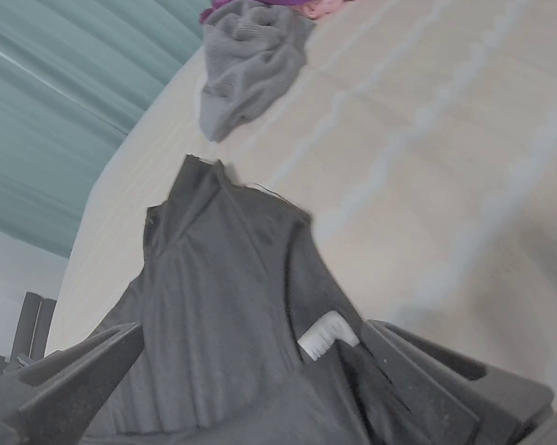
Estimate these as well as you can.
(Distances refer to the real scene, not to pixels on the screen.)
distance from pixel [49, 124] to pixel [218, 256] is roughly 182.9 cm
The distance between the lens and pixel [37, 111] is 99.2 cm.
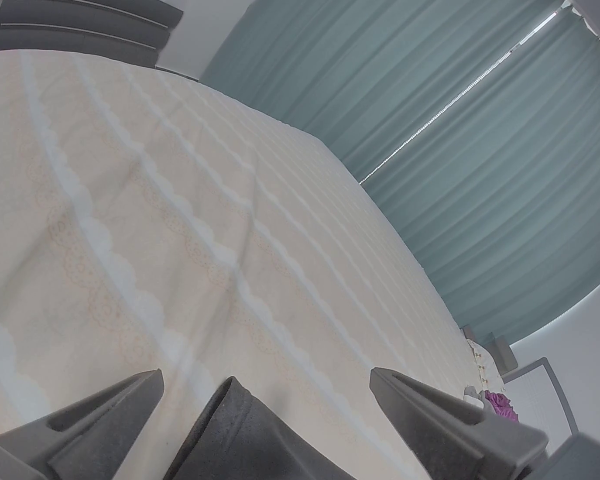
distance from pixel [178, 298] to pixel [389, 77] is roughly 175.4 cm
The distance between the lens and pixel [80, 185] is 11.2 cm.
